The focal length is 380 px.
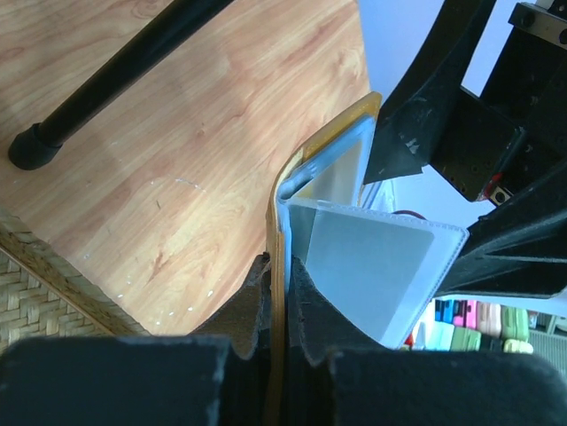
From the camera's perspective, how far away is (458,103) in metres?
0.205

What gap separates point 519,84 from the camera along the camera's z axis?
18.6 centimetres

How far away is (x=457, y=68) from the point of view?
187 mm

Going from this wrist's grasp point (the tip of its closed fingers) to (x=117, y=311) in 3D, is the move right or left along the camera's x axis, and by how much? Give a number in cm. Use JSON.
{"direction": "left", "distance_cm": 8.3}

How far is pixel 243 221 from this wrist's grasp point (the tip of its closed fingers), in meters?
0.235

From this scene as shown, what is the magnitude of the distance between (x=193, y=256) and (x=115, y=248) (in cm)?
7.7

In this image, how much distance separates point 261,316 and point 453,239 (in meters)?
0.073

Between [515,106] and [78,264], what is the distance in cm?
26.1

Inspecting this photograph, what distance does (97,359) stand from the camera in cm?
3.2

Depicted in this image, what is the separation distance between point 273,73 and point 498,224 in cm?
31.0

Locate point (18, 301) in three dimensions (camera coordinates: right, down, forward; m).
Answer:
(-0.144, 0.048, 0.206)

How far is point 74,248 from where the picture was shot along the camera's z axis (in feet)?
0.765

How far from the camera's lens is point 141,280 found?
27.9cm

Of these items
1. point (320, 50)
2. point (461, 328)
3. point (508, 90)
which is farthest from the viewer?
point (461, 328)

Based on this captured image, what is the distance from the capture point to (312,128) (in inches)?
19.29

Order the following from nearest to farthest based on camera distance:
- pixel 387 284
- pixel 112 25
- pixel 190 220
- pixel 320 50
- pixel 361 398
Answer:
pixel 361 398 → pixel 387 284 → pixel 112 25 → pixel 190 220 → pixel 320 50

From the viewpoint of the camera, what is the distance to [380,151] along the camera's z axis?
0.203m

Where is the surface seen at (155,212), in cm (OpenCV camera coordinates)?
(-9.5, 0.0, 28.4)

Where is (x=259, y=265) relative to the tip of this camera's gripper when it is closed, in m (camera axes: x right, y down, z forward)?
(-0.007, -0.002, -0.023)

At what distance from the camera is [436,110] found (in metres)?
0.201

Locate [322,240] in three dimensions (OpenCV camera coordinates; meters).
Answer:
(0.014, 0.010, 0.136)

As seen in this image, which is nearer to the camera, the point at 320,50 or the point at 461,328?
the point at 320,50

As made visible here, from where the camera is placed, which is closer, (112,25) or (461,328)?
(112,25)

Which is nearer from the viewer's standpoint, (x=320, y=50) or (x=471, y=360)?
(x=471, y=360)

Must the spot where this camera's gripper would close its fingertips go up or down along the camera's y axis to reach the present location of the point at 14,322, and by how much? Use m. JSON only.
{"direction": "down", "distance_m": 0.041}

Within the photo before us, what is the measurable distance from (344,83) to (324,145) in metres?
0.465
